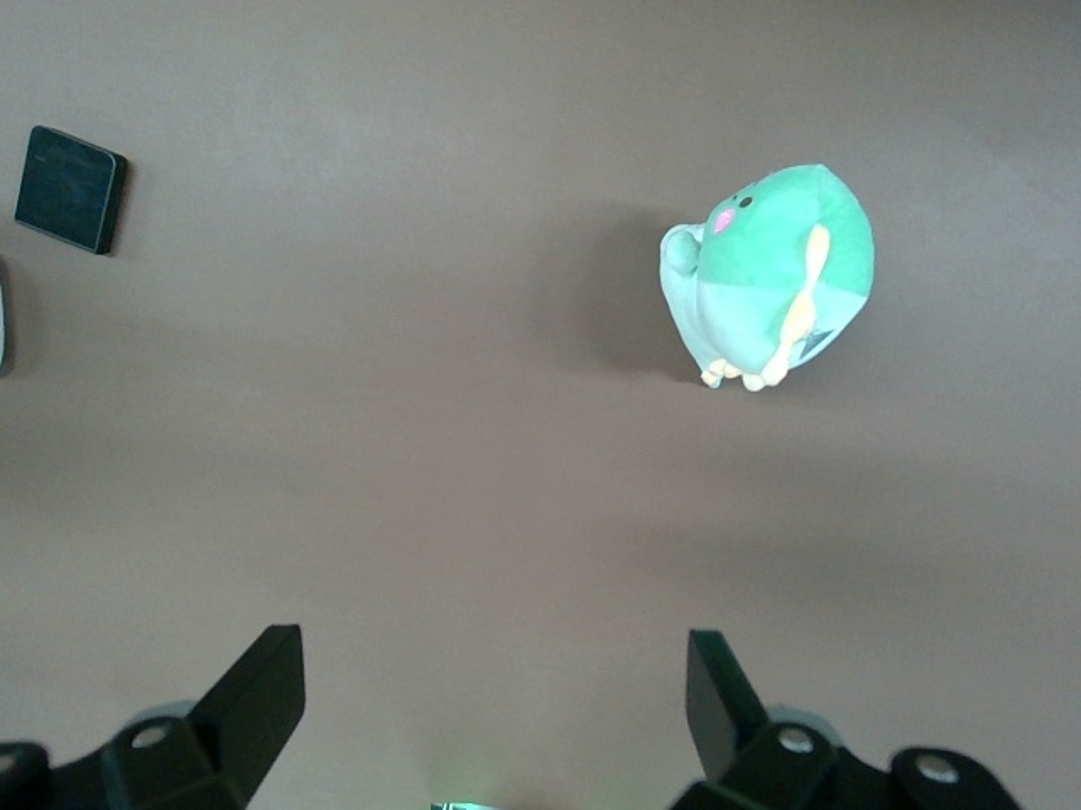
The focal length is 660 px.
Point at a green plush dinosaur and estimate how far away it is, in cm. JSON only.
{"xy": [764, 282], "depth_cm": 37.7}
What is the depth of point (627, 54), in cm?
51.4
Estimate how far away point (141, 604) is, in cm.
62.6
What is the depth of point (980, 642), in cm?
59.1
